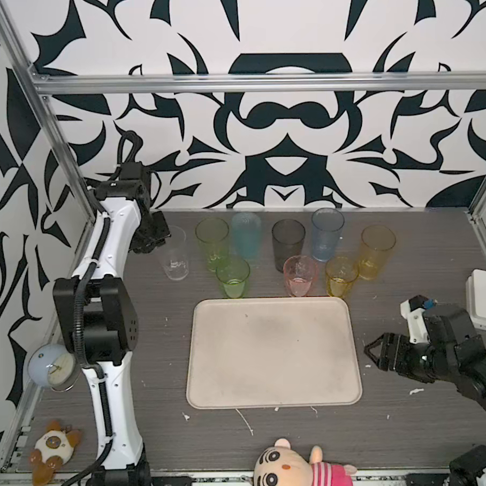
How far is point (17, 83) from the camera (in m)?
0.935
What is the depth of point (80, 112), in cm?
103.9
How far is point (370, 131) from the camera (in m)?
1.092
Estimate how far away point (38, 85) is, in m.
0.956
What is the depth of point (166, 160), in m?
1.145
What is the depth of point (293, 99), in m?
1.021
